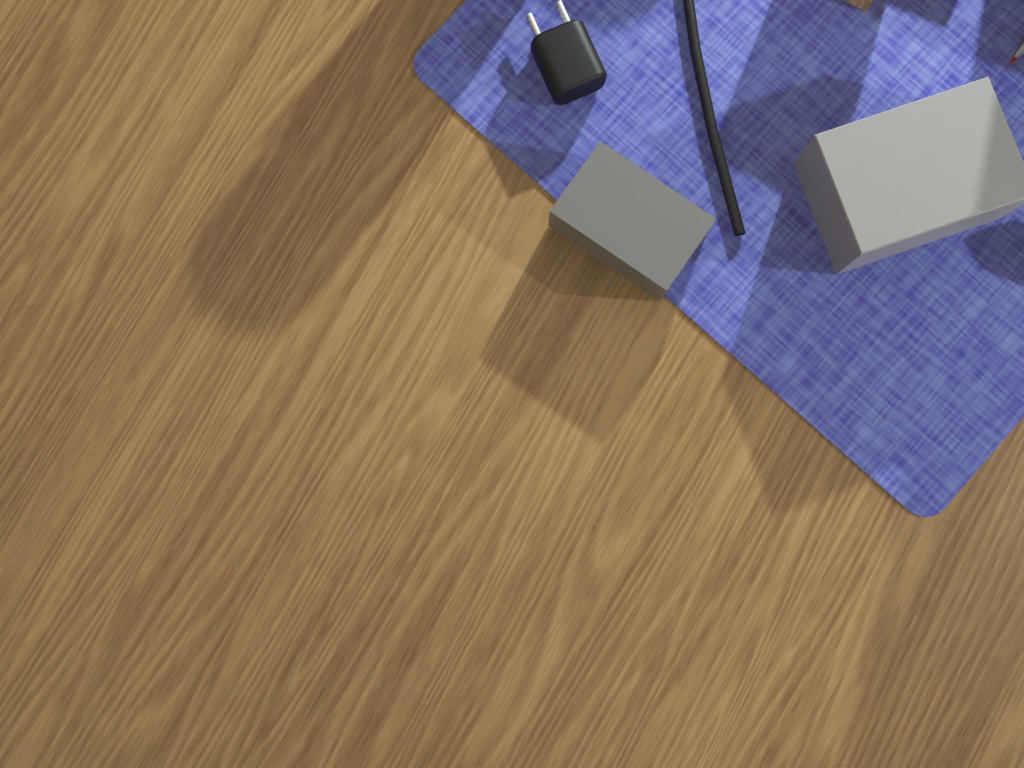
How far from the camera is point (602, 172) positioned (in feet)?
2.186

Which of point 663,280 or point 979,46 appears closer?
point 663,280

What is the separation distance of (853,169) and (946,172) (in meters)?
0.050

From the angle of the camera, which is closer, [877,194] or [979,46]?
[877,194]

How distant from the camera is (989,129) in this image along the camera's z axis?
0.649 m

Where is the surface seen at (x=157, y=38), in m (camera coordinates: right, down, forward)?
(-0.211, -0.206, 0.710)

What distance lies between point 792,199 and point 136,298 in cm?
38.6

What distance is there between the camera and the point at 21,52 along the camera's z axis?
2.324 ft

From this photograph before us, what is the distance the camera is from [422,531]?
0.672 meters

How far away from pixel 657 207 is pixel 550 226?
0.066m

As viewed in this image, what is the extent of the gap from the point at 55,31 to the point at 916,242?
1.701 feet

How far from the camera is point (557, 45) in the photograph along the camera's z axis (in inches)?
26.83

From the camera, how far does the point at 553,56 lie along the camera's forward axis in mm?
681

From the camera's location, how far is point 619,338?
68.6cm

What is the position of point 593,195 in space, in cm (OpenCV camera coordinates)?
(4.6, -10.5, 66.5)

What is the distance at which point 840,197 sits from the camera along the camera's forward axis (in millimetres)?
644
